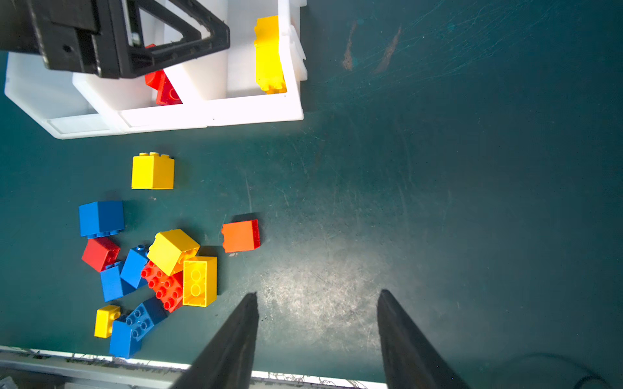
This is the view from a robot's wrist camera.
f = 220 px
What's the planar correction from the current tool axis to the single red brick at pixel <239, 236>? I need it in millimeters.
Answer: 83 mm to the left; 81 mm down
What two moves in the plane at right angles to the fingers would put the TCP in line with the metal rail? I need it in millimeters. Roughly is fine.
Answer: 289 mm to the left; 260 mm down
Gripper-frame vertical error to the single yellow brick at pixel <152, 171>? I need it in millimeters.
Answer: 24 mm down
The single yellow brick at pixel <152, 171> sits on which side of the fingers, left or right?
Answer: Left
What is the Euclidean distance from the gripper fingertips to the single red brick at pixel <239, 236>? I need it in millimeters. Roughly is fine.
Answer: 183 mm
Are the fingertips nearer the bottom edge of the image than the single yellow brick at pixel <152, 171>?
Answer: Yes
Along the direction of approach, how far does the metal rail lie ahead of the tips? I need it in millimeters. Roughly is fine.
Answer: 105 mm
